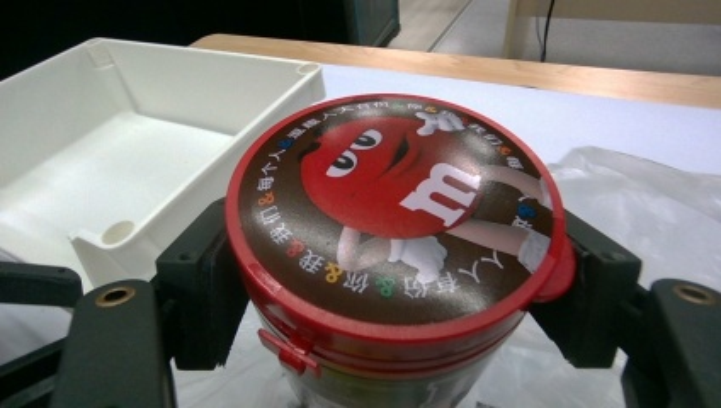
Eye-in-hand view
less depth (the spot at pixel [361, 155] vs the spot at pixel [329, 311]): spot at pixel [329, 311]
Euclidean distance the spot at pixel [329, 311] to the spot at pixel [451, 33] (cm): 228.8
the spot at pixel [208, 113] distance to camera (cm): 37.1
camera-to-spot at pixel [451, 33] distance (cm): 206.4
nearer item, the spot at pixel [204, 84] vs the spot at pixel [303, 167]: spot at pixel [303, 167]
